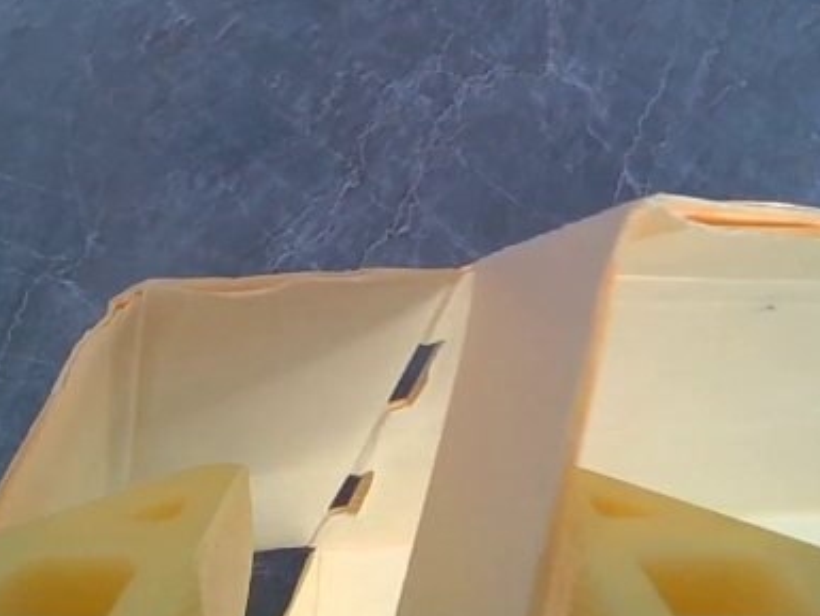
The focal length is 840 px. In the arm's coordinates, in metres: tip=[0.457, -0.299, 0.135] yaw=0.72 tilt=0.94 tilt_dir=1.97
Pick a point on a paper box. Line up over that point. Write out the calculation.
Paper box: pixel (791, 369)
Spot straight below the gripper: (190, 533)
Error right in the image ≈ 0.088 m
Error up in the image ≈ 0.026 m
Image right, in the arm's axes = (cos(yaw), sin(yaw)) = (cos(0.72), sin(0.72)) = (0.752, 0.659)
Image up, in the arm's axes = (-sin(yaw), cos(yaw)) = (-0.659, 0.752)
Move = error right · image right + error up · image up = 0.088 · (0.752, 0.659) + 0.026 · (-0.659, 0.752) = (0.049, 0.078) m
Goal = tip + move = (0.457, -0.299) + (0.049, 0.078) = (0.506, -0.221) m
Length of the move = √(0.049² + 0.078²) = 0.092 m
Already lined up (within 0.02 m)? 0.092 ≥ 0.02, so no
